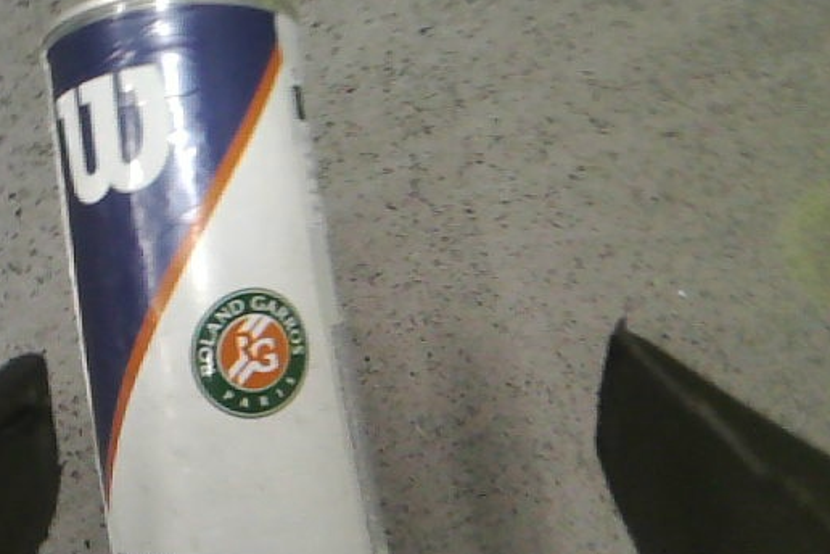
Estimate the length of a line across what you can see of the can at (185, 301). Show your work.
True span ≈ 6.5 cm
Endpoints: (79, 320), (332, 276)
Apparent span = √((332 - 79)² + (320 - 276)²) = 257 px
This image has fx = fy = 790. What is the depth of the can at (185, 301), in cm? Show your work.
Depth = focal length × true span / apparent span = 790 × 6.5 / 257 = 20.0 cm
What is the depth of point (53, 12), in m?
0.26
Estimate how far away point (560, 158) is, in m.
0.31
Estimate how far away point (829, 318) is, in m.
0.34
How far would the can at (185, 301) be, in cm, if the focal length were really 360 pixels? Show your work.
Depth = focal length × true span / apparent span = 360 × 6.5 / 257 = 9.1 cm
